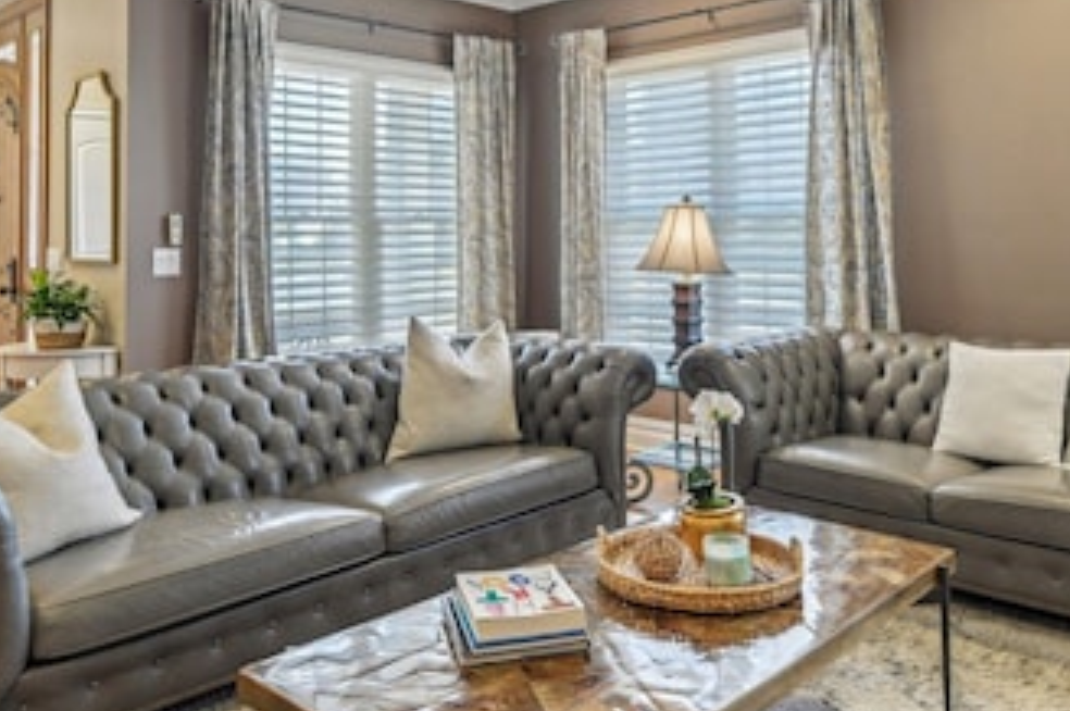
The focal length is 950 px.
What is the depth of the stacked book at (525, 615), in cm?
192.2
